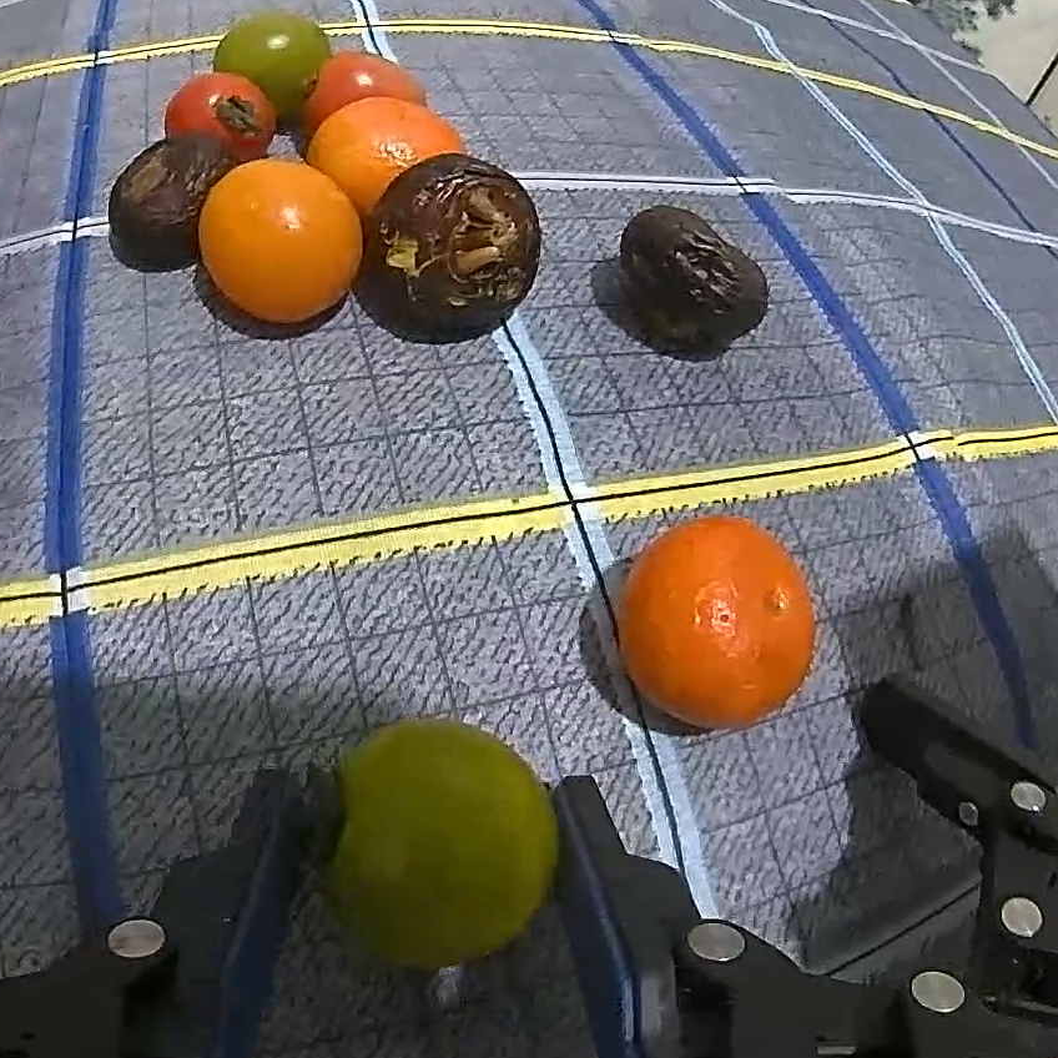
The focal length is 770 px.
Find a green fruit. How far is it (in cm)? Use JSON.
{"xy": [443, 861], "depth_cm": 9.4}
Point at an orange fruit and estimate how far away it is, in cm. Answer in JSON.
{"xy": [714, 613], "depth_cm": 11.8}
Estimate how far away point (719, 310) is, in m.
0.16
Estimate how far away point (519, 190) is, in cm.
15.1
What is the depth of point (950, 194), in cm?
25.1
